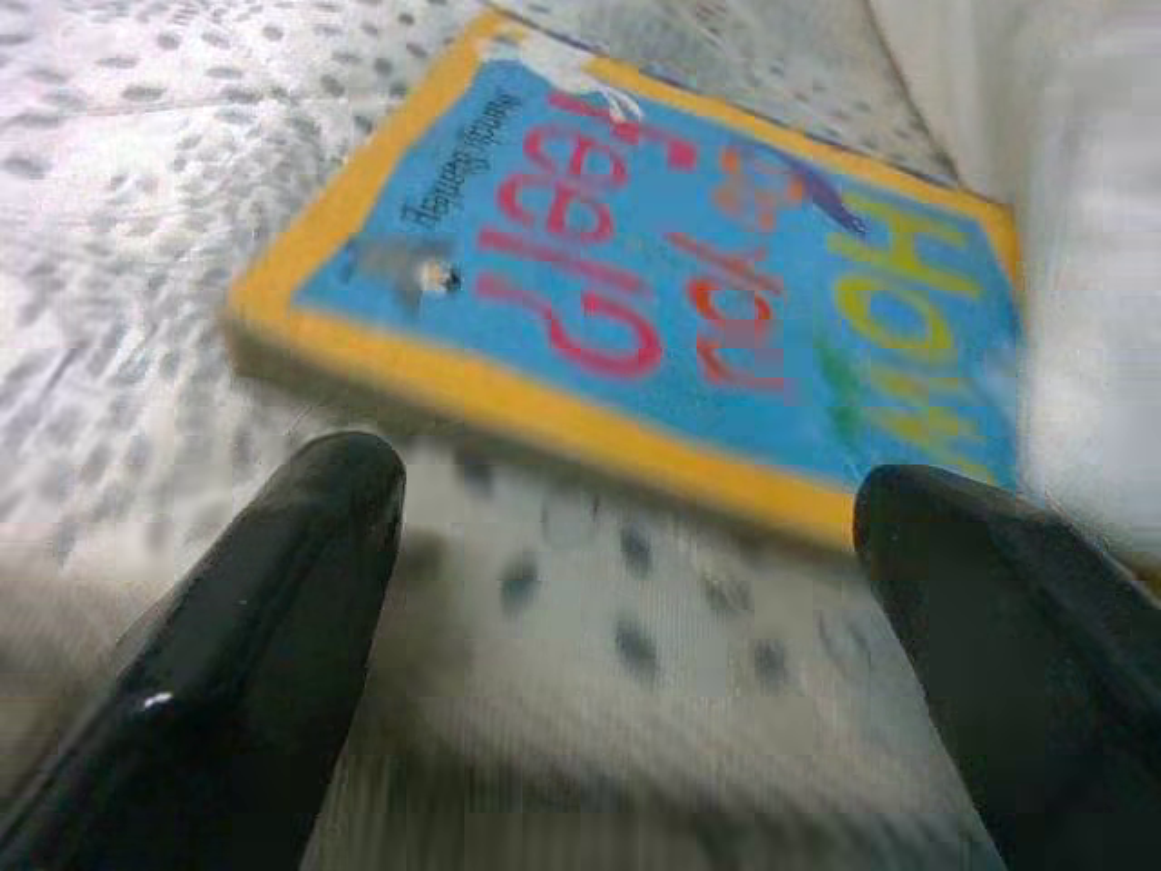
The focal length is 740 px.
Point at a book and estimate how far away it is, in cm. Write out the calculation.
Pixel: (583, 262)
Endpoints: (333, 178), (1010, 386)
Apparent size = sqrt((1010 - 333)^2 + (386 - 178)^2) = 708 px
Physical size: about 15.3 cm
Depth = focal length * physical size / apparent size = 740 * 15.3 / 708 = 16.0 cm
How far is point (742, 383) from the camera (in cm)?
14.5
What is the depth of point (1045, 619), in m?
0.064
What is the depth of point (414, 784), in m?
0.099
